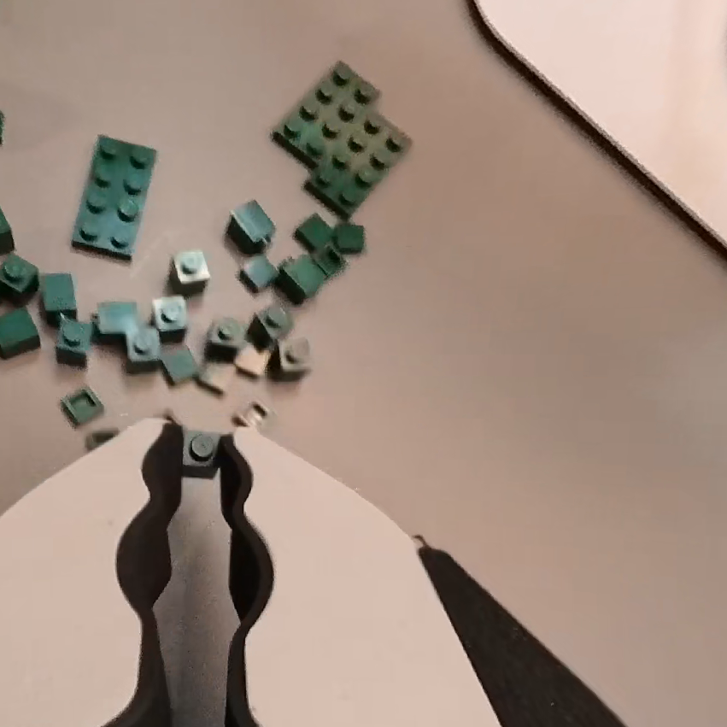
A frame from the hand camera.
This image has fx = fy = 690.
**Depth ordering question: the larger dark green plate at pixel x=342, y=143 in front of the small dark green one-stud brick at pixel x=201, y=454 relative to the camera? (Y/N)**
N

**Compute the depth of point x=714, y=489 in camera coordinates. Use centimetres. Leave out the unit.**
21.7

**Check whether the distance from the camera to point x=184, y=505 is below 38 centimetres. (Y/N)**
Y

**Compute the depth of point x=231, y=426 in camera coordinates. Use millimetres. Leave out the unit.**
172

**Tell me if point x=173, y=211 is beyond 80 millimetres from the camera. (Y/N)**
Y

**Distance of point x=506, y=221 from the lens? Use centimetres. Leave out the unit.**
22.4

